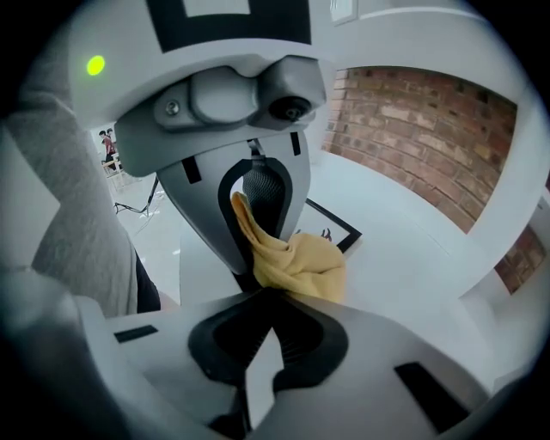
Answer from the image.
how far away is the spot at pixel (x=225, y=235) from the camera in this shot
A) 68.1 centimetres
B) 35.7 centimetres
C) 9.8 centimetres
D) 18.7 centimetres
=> C
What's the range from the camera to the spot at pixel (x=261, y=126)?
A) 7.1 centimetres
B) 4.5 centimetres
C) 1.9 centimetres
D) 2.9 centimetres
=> A
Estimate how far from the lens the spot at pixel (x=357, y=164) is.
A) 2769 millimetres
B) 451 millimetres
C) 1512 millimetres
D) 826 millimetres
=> B
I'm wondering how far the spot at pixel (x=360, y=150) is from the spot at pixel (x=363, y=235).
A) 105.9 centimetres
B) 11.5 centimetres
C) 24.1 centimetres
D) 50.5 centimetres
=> D
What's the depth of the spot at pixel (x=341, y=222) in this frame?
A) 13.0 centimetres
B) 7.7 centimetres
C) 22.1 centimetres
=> C
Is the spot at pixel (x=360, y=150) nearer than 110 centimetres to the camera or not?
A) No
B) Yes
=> B
